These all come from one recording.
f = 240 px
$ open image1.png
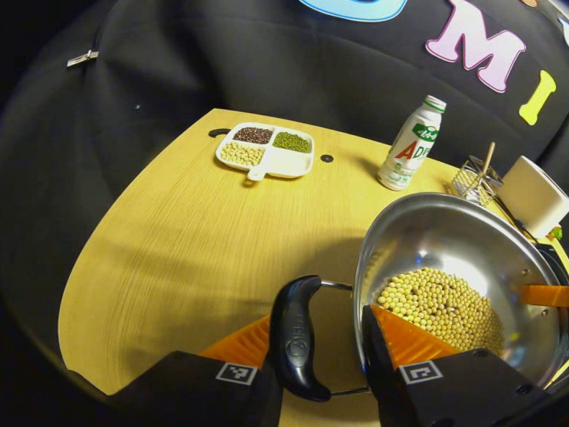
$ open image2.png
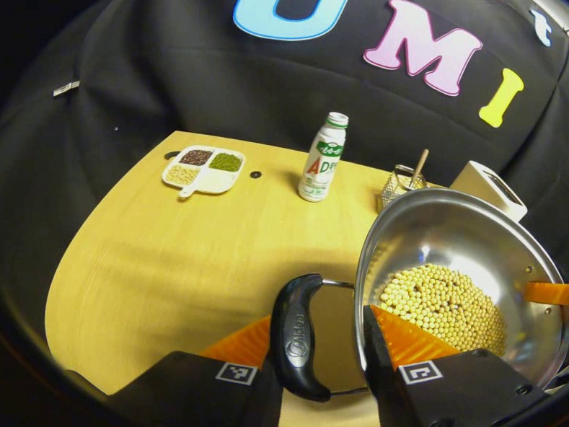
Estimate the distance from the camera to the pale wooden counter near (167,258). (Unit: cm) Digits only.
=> 31.4
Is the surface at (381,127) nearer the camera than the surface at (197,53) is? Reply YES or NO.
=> NO
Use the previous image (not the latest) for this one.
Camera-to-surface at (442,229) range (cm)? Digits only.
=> 20.2
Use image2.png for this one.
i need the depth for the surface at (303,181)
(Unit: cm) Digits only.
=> 46.4
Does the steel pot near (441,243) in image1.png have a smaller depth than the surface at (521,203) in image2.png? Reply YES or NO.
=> YES
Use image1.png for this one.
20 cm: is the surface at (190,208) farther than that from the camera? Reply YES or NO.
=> YES
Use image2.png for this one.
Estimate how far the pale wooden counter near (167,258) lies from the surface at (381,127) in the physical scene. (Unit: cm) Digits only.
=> 69.5
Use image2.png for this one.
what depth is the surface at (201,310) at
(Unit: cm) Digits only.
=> 26.6
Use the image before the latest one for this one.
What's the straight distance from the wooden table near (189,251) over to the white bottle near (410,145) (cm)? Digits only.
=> 36.2
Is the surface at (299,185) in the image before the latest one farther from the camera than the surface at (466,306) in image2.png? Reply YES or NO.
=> YES
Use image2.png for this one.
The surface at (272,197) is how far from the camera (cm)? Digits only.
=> 47.0
